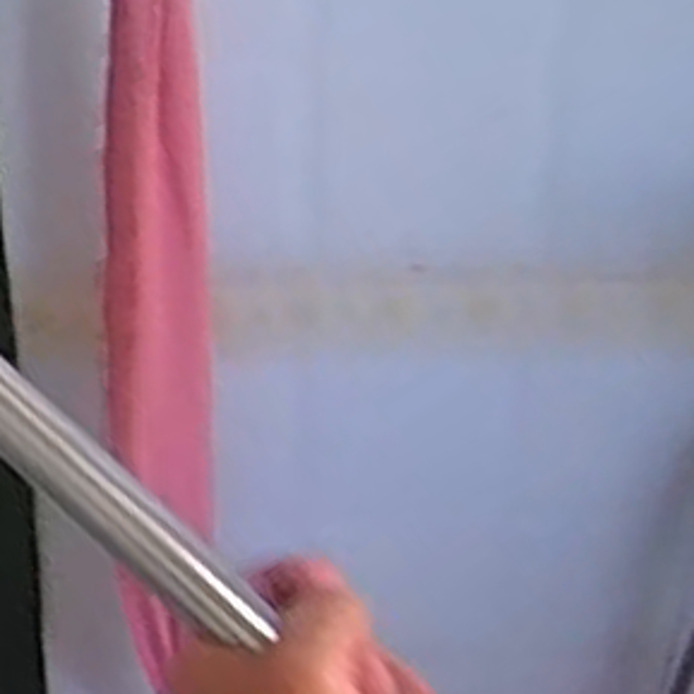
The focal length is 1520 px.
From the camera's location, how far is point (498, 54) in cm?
93.3

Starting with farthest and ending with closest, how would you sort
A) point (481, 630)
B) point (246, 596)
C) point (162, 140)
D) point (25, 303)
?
point (481, 630) → point (25, 303) → point (162, 140) → point (246, 596)

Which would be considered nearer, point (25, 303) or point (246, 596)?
point (246, 596)

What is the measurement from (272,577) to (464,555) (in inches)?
23.55

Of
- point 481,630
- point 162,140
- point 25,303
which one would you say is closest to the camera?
point 162,140

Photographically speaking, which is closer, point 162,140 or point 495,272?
point 162,140

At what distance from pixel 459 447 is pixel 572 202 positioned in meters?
0.194

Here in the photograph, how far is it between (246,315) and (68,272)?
0.115 metres

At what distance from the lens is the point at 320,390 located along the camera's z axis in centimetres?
100.5

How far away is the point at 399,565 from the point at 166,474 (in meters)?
0.242

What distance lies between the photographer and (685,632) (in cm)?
117.2

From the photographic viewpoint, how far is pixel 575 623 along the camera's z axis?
115.9 centimetres

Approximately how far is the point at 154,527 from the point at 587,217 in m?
0.542

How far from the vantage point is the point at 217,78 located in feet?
2.866

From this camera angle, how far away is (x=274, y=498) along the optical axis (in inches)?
42.00

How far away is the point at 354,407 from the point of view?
102.1 cm

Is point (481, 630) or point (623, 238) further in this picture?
point (481, 630)

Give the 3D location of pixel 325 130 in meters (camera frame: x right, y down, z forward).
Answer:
(-0.013, -0.130, 0.911)

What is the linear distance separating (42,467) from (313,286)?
458 mm

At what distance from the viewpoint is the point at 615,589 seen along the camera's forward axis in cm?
114.6

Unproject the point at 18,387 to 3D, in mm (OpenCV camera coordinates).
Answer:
(-112, 14, 510)

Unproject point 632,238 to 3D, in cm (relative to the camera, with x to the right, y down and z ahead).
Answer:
(18.6, -7.1, 99.4)

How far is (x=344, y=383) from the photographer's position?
1005mm
